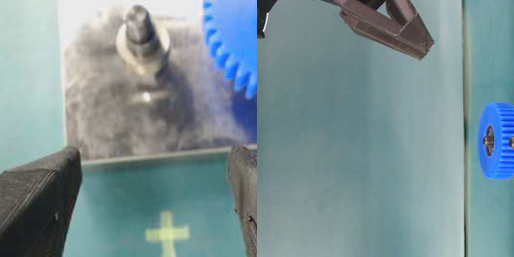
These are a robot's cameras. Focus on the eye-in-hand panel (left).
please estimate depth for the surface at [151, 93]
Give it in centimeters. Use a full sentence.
Measured from the camera, the surface at [151, 93] is 31.1 cm away.
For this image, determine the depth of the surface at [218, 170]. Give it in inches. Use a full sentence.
The surface at [218, 170] lies at roughly 12.7 in from the camera.
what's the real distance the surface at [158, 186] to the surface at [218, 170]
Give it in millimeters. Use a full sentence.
The surface at [158, 186] and the surface at [218, 170] sit about 33 mm from each other.
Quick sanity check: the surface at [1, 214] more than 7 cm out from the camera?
Yes
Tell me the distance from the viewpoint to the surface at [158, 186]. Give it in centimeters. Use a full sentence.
In this image, the depth of the surface at [158, 186] is roughly 32.3 cm.
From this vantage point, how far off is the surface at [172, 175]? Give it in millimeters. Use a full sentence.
Measured from the camera, the surface at [172, 175] is 324 mm away.
